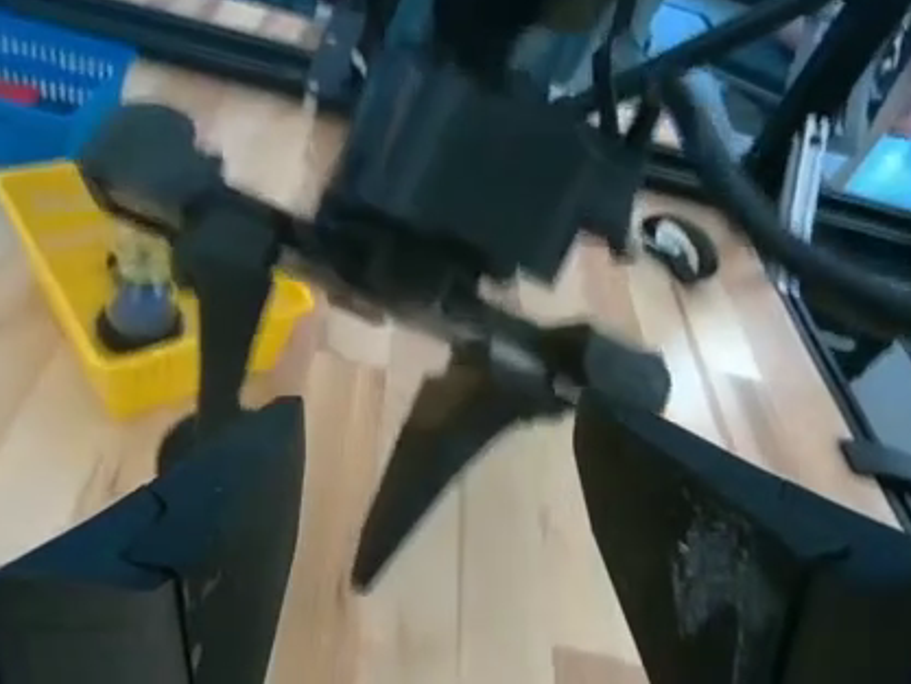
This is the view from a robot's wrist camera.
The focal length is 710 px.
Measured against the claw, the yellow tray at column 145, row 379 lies left.
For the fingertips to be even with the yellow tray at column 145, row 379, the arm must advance 19.5 cm.
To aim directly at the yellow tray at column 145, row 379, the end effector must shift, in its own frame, down.
